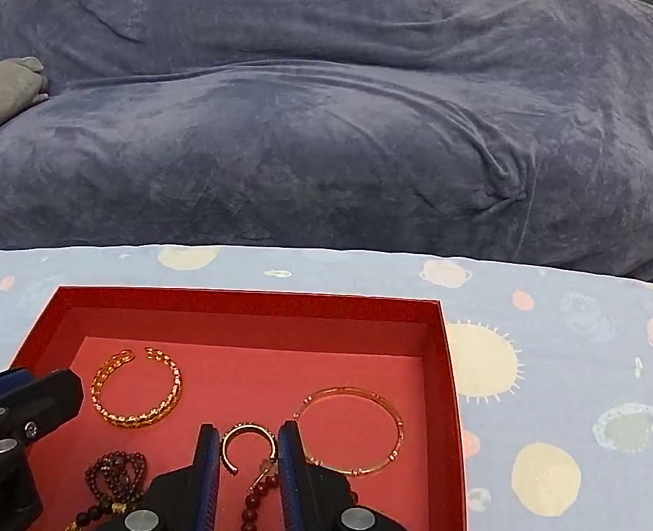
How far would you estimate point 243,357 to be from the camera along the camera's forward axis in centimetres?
26.2

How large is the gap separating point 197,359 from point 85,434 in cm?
8.6

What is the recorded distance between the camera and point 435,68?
3.129ft

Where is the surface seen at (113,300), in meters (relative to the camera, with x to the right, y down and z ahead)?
(-0.134, 0.020, 0.248)

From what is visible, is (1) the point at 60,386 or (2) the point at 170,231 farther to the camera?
(2) the point at 170,231

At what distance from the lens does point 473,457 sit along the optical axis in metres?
0.213

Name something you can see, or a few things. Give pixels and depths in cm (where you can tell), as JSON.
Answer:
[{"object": "gold chain bangle", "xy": [140, 387]}, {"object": "red tray", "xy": [247, 307], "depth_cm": 24.7}, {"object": "thin rose-gold bangle", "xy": [350, 422]}]

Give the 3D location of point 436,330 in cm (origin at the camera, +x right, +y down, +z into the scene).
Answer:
(6.1, 3.4, 23.1)

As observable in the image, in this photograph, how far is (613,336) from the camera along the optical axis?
0.935 feet

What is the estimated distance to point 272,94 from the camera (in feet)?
2.591

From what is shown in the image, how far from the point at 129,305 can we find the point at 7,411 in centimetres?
16.9

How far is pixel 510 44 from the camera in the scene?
916 millimetres

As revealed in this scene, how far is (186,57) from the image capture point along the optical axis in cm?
100.4

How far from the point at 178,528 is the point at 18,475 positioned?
37 millimetres

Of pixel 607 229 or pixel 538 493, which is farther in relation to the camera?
pixel 607 229

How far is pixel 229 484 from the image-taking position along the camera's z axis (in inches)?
7.74

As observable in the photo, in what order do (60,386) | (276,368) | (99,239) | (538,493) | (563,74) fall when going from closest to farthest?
1. (60,386)
2. (538,493)
3. (276,368)
4. (99,239)
5. (563,74)

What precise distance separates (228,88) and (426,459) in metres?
0.815
